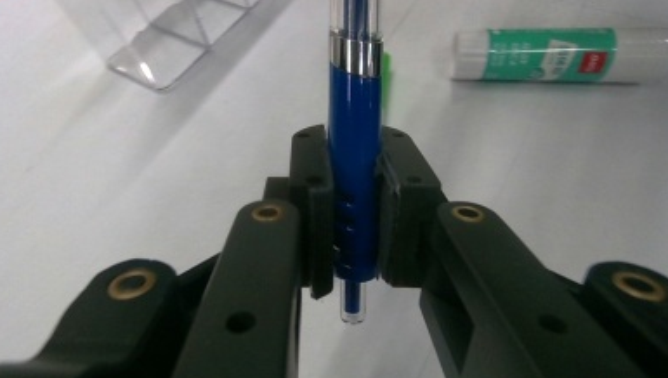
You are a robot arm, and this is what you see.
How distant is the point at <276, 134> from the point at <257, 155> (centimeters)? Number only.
1.6
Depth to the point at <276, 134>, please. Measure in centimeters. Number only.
19.9
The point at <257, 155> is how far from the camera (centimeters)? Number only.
19.3
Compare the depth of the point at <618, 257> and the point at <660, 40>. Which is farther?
point at <660, 40>
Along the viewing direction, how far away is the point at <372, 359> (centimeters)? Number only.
14.1
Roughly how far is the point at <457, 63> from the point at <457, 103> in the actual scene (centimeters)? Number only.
2.0
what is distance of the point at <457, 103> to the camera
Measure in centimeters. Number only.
20.0
